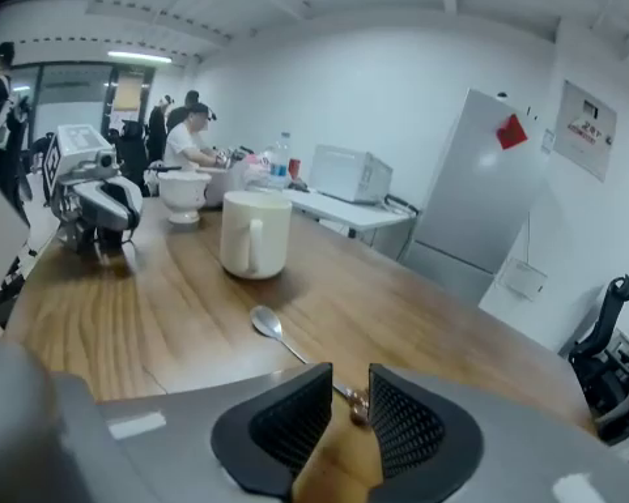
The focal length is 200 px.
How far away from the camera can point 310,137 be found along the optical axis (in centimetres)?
177.7

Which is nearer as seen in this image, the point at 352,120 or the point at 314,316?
the point at 314,316

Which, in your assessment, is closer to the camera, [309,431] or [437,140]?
[309,431]

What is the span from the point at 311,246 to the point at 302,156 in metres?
1.742

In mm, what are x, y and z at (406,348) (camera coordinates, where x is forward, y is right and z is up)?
(171, 91, -99)

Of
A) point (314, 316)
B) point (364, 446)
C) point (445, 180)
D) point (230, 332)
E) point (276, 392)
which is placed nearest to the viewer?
point (276, 392)

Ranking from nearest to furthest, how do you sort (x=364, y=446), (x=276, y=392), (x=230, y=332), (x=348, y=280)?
(x=276, y=392) < (x=364, y=446) < (x=230, y=332) < (x=348, y=280)

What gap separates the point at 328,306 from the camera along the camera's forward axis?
221 mm

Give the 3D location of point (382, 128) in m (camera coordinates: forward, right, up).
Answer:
(1.350, 0.480, 0.958)

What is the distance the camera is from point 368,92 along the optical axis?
135.8 centimetres

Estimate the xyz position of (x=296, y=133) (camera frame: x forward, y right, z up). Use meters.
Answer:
(1.873, -0.211, 1.165)

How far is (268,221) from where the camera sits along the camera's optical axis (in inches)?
8.36

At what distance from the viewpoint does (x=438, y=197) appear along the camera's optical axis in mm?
789

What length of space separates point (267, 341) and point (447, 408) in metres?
0.148

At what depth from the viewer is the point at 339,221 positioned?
1.940ft

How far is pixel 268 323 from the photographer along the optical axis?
0.180 m

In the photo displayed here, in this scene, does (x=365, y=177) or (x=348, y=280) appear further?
(x=365, y=177)

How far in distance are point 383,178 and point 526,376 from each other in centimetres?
105.4

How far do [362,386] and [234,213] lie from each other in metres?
0.201

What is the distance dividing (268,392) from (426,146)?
5.150 feet

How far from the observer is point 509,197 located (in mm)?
618

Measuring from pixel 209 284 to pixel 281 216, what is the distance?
0.113 m

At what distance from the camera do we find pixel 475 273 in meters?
0.777
